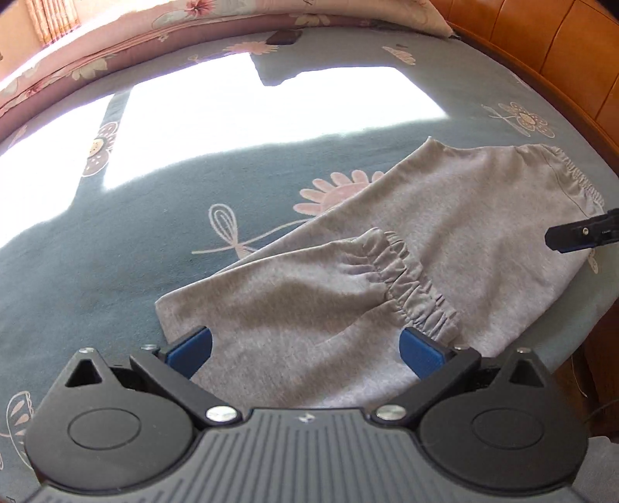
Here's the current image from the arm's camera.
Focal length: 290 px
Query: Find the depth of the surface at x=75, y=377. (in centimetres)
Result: 6.4 cm
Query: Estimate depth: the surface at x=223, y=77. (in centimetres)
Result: 48.5 cm
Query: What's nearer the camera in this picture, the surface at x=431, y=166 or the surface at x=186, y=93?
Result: the surface at x=431, y=166
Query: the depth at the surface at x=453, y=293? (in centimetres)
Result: 25.8 cm
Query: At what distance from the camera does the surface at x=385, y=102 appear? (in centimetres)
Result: 44.1 cm
